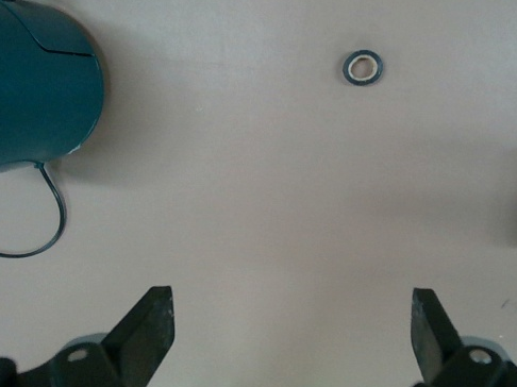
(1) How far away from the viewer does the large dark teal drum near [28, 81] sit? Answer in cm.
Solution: It's about 45.2 cm away.
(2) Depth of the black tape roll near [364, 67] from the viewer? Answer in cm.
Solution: The black tape roll near [364, 67] sits about 59.5 cm away.
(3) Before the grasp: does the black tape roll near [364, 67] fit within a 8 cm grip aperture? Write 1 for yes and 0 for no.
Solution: 1
